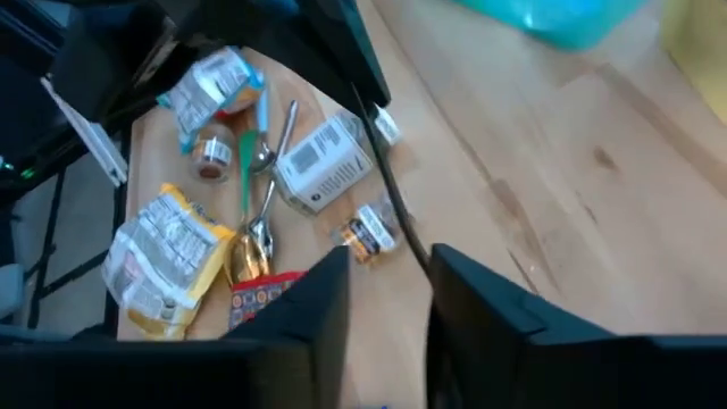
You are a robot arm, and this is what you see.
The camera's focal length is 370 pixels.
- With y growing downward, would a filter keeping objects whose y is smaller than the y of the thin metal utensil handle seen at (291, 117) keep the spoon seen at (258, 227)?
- no
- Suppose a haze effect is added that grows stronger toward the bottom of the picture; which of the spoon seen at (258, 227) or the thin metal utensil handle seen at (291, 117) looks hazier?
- the spoon
